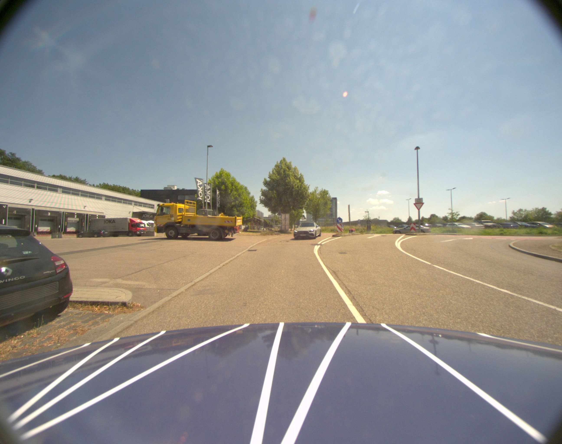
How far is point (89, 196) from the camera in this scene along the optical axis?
37.5m

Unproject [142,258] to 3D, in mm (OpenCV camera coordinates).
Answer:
(-5988, 1481, 8479)

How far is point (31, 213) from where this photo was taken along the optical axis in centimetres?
2852

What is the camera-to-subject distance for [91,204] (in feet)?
124

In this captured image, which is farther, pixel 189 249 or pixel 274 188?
pixel 274 188

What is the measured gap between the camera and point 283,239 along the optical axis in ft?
62.1

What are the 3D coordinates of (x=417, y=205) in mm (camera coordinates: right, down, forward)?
(12589, -1727, 18323)

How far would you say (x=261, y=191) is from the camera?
28.6m

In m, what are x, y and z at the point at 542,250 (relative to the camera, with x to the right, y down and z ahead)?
(11.82, 1.17, 8.95)

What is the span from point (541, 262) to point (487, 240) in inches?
324

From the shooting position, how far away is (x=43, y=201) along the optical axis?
30467 mm

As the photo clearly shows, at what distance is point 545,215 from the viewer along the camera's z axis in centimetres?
7568

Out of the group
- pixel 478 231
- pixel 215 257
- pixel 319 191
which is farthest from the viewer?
pixel 319 191

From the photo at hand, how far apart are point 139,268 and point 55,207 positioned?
40.7 meters

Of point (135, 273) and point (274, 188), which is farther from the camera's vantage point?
point (274, 188)

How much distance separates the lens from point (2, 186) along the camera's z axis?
1030 inches

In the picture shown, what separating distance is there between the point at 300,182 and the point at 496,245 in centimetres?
1938

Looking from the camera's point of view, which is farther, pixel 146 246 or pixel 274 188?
pixel 274 188

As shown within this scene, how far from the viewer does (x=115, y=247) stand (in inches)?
435

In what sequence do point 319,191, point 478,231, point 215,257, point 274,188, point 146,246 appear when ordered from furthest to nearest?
point 319,191 → point 478,231 → point 274,188 → point 146,246 → point 215,257

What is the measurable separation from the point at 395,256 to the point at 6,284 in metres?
10.4

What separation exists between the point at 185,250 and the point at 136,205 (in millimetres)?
49348

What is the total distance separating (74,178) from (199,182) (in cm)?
8288
